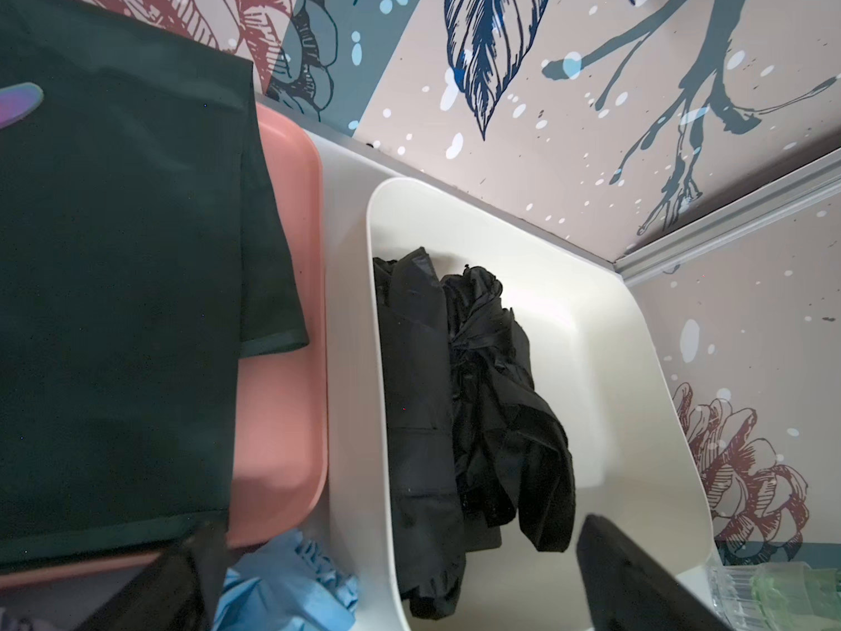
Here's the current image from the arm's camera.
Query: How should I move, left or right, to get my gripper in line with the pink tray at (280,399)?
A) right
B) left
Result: B)
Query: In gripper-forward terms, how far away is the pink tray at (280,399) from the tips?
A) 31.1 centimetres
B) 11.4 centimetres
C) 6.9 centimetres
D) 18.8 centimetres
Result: B)
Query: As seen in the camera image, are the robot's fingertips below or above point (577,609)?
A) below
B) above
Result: B)
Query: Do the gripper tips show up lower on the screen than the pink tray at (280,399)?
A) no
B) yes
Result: B)
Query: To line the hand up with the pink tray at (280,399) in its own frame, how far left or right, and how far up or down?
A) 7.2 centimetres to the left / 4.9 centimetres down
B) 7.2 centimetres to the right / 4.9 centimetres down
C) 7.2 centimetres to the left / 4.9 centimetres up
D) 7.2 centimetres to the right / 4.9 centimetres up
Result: A)
